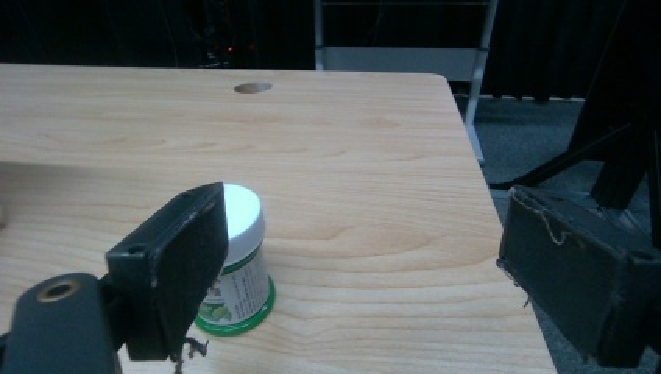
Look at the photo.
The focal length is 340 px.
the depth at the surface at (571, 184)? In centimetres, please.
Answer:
137.6
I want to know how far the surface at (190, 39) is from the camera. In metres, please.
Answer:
1.618
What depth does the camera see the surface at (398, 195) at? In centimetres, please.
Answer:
23.2
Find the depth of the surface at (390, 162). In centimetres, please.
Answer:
26.9
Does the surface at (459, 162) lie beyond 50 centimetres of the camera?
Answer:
No
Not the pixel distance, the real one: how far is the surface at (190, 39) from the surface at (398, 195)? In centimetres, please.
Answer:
171.3
